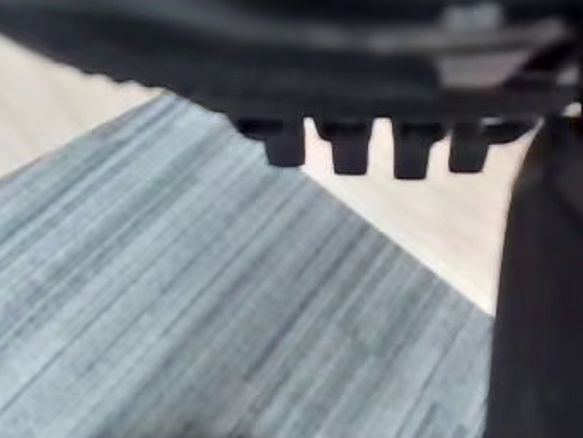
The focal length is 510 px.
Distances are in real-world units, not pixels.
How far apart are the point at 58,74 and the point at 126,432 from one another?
13.47 inches

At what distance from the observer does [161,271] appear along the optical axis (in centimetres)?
58.7

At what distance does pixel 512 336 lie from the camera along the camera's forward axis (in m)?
0.06

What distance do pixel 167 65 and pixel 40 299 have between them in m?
0.57

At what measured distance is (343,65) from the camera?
0.06 metres

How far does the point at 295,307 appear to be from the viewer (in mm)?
578

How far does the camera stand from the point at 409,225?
1.858 feet

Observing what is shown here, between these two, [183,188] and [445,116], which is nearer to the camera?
[445,116]

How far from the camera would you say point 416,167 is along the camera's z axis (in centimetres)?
12.7

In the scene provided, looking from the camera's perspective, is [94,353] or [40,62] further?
[94,353]

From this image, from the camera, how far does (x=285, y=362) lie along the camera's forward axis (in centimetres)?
56.0

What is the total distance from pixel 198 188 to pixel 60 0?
1.857 feet

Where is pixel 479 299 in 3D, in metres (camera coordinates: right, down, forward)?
(0.219, 0.096, 0.572)

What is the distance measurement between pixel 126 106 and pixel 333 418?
0.41 m

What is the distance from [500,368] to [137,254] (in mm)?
559

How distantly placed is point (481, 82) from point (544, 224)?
1.9 cm

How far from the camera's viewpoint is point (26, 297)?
576 mm

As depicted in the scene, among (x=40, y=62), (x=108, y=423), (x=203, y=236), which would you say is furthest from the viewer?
(x=203, y=236)

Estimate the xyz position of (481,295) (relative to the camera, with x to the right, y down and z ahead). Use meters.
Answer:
(0.219, 0.091, 0.566)

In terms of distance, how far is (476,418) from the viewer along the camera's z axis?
0.55m

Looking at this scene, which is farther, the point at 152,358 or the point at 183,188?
the point at 183,188

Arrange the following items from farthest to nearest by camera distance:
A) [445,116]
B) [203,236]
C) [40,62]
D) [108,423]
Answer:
[203,236] > [108,423] > [40,62] > [445,116]

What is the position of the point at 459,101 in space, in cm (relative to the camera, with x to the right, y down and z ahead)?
(2.1, -1.5, 6.0)
